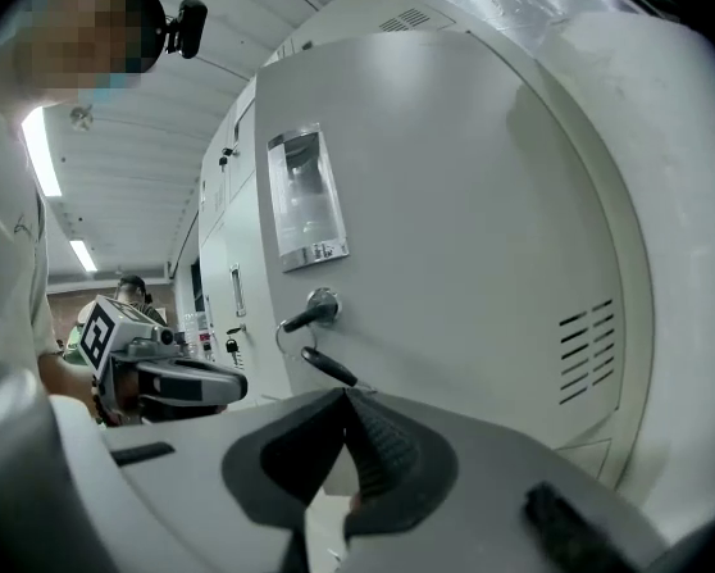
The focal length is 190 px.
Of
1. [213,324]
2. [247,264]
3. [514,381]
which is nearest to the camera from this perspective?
[514,381]

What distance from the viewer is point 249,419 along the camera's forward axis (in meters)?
0.056

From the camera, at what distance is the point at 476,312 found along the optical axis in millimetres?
150

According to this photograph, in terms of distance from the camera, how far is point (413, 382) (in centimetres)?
17.8

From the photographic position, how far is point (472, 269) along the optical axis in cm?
15.1

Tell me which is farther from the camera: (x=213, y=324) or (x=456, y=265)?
(x=213, y=324)

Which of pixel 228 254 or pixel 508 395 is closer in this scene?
pixel 508 395

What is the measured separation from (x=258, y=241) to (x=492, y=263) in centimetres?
34.2

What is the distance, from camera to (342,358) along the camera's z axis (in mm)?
226

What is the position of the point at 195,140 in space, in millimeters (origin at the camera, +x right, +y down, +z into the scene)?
(-1700, -1605, 1392)

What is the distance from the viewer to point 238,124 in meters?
0.413

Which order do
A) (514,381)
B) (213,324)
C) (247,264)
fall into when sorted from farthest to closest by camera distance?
(213,324), (247,264), (514,381)

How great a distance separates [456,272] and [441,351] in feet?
0.236

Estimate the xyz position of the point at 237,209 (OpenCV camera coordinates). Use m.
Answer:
(-0.267, -0.176, 0.376)

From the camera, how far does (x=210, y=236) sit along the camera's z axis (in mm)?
498

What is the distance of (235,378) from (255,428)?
0.401ft

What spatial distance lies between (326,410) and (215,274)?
1.807 ft

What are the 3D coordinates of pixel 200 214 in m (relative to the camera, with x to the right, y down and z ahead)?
(-0.598, -0.284, 0.591)

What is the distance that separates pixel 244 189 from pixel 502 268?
47.0 centimetres

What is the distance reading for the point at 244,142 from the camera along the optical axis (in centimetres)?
37.9

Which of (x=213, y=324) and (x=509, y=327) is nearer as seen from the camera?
(x=509, y=327)

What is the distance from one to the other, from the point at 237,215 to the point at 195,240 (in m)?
3.809

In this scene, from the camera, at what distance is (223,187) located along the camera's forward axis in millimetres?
441
